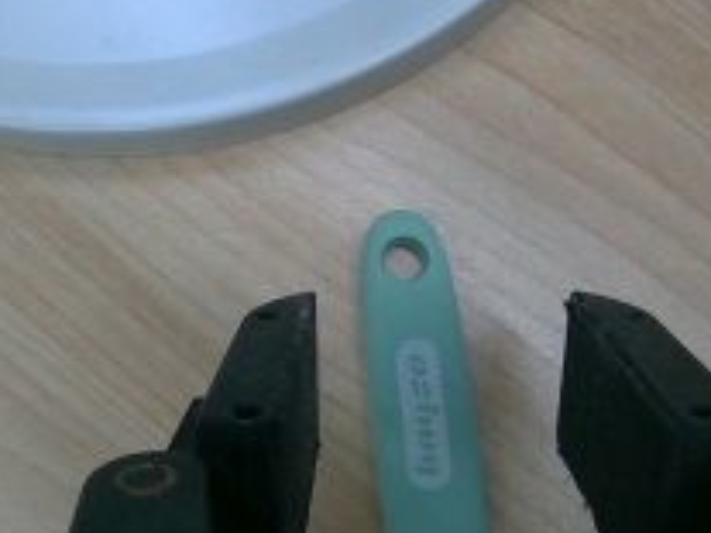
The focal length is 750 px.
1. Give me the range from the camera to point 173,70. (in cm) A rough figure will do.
The camera is 13 cm from point 173,70.
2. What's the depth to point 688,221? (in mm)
Approximately 136 mm.
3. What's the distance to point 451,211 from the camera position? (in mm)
137 mm from the camera.
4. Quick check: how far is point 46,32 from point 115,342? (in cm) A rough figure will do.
Approximately 6 cm.
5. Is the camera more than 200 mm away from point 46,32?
no
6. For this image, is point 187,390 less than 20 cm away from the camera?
yes
